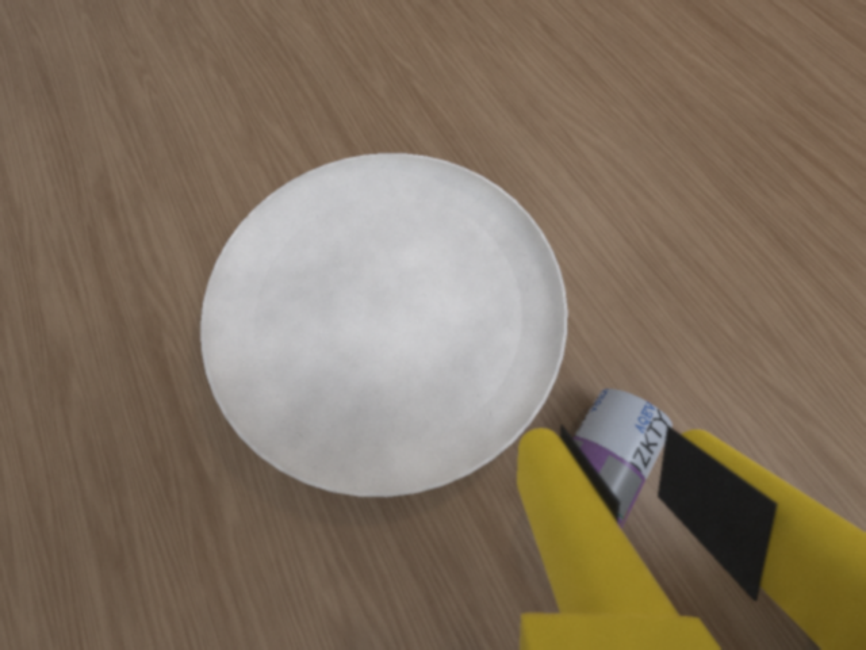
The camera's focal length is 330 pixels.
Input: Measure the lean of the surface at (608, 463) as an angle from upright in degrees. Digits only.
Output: 70
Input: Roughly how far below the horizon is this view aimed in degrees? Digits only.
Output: 72
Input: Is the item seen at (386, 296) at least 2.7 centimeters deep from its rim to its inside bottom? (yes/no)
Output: No
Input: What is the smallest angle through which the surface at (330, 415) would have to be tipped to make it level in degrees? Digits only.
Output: 0
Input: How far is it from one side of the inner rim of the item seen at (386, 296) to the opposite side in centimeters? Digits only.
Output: 19.2
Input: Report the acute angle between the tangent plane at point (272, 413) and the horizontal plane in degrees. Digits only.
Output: 21
